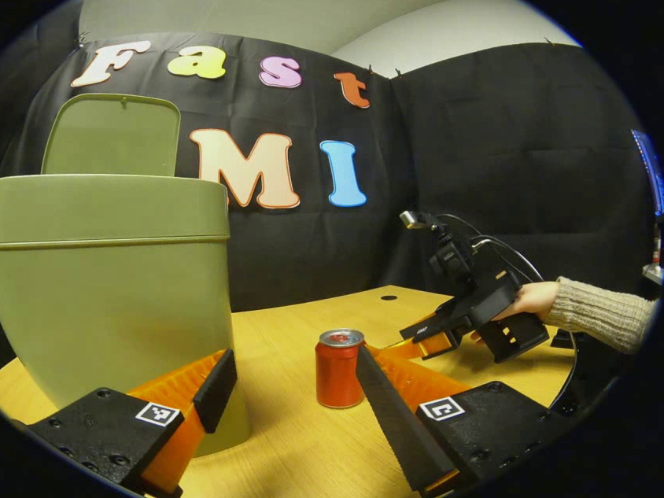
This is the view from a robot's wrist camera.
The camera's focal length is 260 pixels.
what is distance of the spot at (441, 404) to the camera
about 6.8 cm
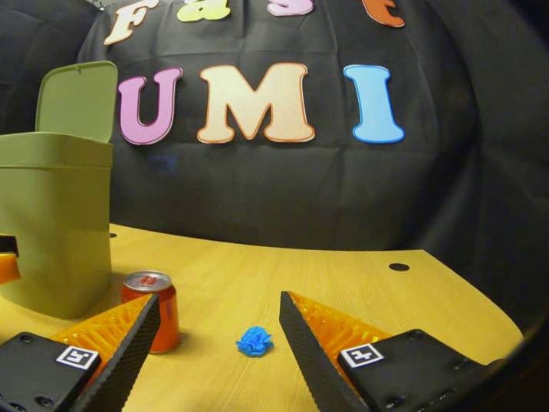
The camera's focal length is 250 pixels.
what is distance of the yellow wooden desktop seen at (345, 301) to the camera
about 42.1 cm
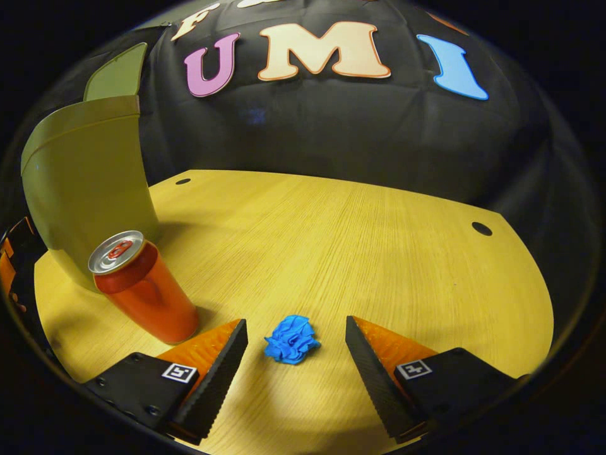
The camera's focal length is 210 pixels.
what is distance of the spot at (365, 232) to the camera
about 32.1 cm
